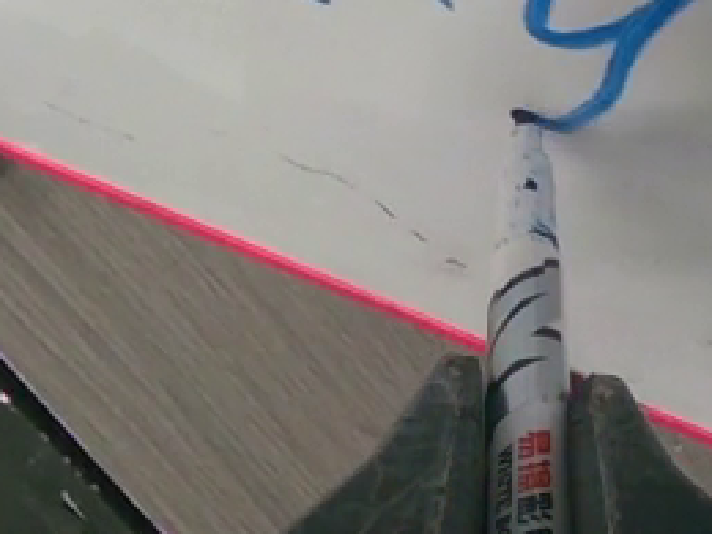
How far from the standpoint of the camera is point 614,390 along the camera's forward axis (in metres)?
0.128

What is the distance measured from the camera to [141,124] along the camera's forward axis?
24.7 cm

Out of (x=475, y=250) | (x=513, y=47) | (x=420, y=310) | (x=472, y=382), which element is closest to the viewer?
(x=472, y=382)

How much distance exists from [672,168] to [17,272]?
0.203 meters

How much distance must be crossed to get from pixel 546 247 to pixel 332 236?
10.7 cm

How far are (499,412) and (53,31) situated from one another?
13.3 cm

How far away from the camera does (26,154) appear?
28.7 cm

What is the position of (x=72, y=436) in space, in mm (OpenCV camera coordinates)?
(-76, 46, 343)

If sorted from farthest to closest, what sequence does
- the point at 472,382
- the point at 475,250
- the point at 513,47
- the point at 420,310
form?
the point at 420,310, the point at 475,250, the point at 513,47, the point at 472,382

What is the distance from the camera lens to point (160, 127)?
24.5 centimetres

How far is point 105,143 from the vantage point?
26.4 centimetres

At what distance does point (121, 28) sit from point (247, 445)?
14.7cm

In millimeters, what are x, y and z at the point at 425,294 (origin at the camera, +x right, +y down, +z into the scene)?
(16, 6, 265)

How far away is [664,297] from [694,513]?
13.2 cm

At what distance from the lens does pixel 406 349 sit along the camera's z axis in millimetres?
313

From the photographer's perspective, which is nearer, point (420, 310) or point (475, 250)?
point (475, 250)

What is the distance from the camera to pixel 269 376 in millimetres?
324

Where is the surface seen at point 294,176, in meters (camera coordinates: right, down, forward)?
(-0.011, -0.018, 0.240)

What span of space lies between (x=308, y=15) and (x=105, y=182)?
0.361 ft

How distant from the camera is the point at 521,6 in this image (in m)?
0.162

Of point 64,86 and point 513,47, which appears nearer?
point 513,47

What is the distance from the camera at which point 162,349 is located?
32.8 centimetres
